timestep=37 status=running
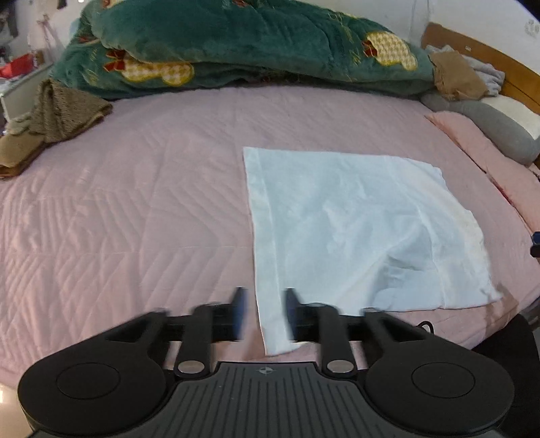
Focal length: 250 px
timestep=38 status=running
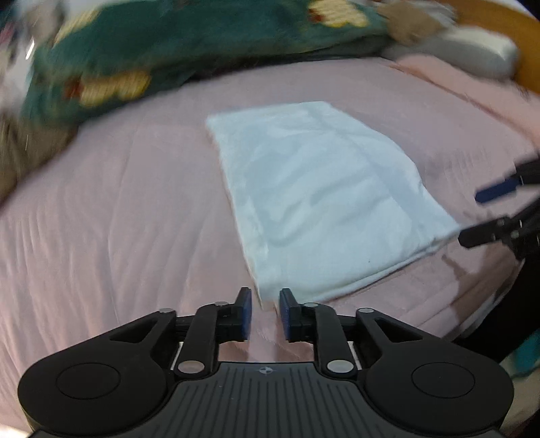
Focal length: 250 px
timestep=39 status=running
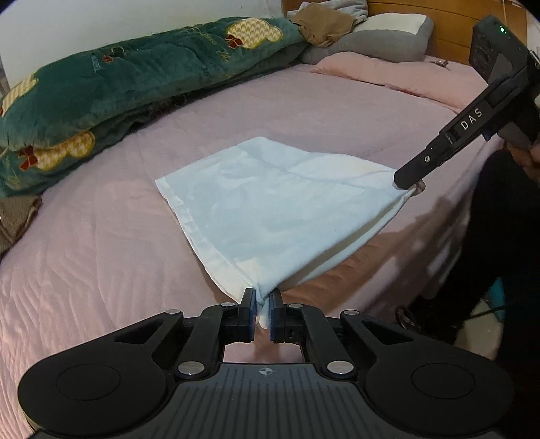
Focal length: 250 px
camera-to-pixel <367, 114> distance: 51 centimeters
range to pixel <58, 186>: 58 centimeters
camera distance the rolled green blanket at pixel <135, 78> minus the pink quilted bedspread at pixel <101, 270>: 31 centimeters
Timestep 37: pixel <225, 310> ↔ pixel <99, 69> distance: 83 centimeters
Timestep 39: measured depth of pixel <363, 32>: 72 centimeters
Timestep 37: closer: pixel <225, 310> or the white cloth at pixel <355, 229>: pixel <225, 310>
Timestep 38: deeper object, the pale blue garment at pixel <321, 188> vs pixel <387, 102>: pixel <387, 102>
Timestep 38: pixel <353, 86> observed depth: 51 centimeters
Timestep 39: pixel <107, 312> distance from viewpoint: 24 centimeters
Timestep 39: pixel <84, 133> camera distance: 58 centimeters
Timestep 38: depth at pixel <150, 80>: 58 centimeters
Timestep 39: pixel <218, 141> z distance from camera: 51 centimeters
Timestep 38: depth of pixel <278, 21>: 62 centimeters
